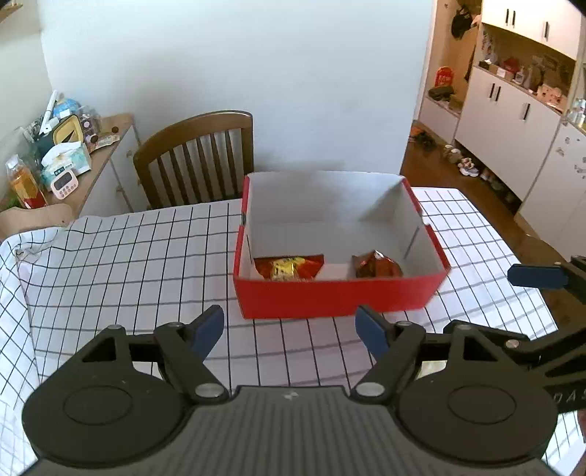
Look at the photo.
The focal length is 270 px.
> What's the depth to the brown foil packet at (377, 265)? Give it in inches.
15.3 inches
> Judging from the image, how far is the red-and-yellow packet at (289, 268) from the red box at (340, 293)? Give it in inches.
3.2 inches
> How far is it from the brown foil packet at (377, 265) over to the spot at (180, 67)? Give it in inches.
38.1 inches
> Does the checked tablecloth at (128, 256) lie beyond 8.4 inches of the camera? Return a boolean.
true
